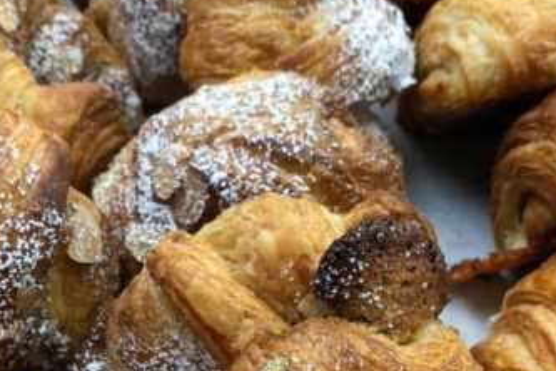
- check: width of the sliced almond at x=84, y=229 < 2 centimeters?
a: No
b: Yes
- b
- wondering how long the sliced almond at x=84, y=229 is
a: 2.1 centimeters
b: 4.6 centimeters
- a
- Any idea how far the sliced almond at x=84, y=229 is from the baked pastry at x=256, y=296?
a: 62.4 centimeters
b: 6.6 centimeters
c: 13.9 centimeters
d: 29.4 centimeters
- b
